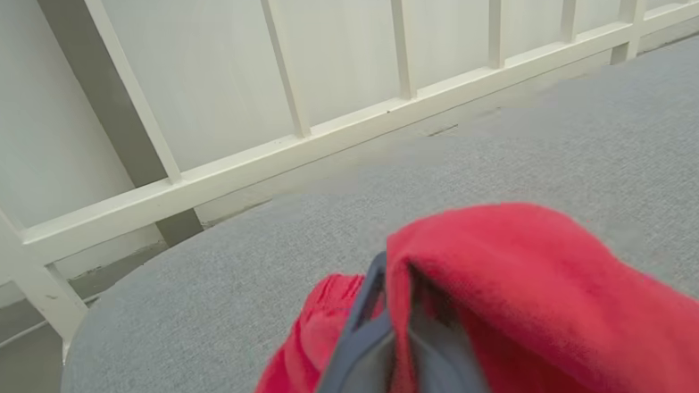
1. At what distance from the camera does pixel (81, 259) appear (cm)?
78.4
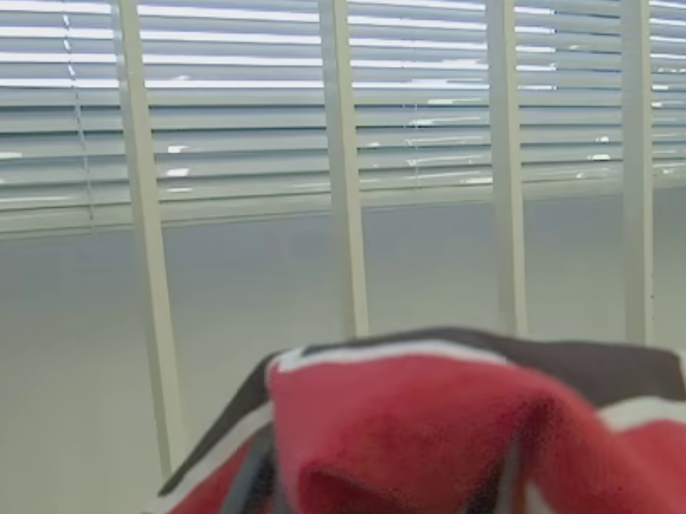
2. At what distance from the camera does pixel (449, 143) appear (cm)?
93.2
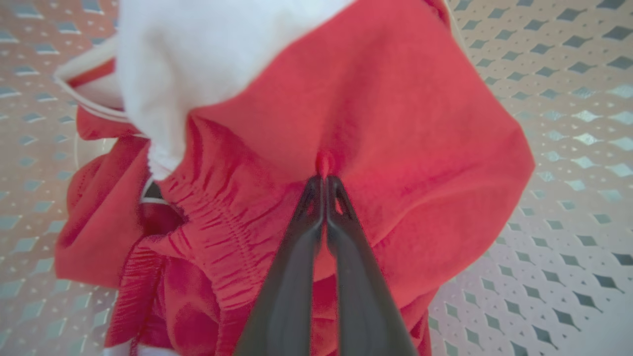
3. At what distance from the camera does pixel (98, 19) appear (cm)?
9.5
